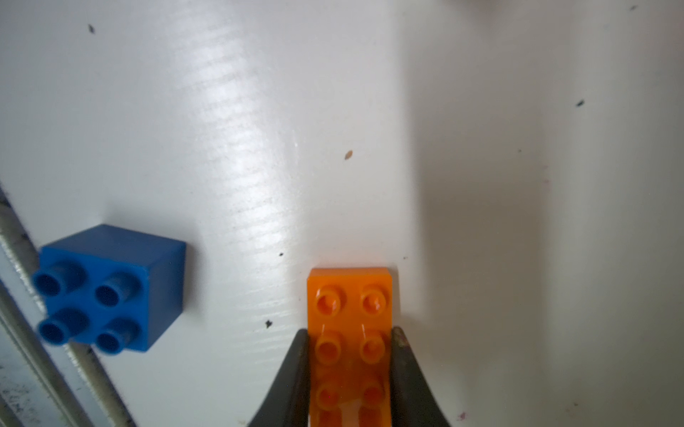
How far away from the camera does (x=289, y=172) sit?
9.0 cm

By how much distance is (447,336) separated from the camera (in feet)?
0.385

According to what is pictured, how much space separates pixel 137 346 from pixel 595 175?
0.612ft

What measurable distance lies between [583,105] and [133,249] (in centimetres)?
17.0

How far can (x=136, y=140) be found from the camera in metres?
0.084

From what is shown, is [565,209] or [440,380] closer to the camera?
[565,209]

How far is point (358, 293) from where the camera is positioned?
3.40 inches

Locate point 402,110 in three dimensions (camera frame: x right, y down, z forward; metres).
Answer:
(0.020, -0.034, 0.087)

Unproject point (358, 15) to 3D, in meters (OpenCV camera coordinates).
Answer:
(0.004, -0.059, 0.078)

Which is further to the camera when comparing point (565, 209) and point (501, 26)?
point (565, 209)

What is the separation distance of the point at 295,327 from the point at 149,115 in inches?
3.76

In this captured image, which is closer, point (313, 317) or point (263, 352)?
point (313, 317)

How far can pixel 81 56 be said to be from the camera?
7.6 centimetres

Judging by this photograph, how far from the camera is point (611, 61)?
3.44 inches

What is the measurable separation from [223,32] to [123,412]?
168 millimetres

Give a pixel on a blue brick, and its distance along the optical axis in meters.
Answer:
(111, 288), 0.074 meters

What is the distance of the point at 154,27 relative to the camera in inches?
2.97

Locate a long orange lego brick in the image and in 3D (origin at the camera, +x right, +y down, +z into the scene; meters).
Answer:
(350, 306), at (0.002, 0.032, 0.086)

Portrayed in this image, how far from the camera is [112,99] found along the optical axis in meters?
0.080
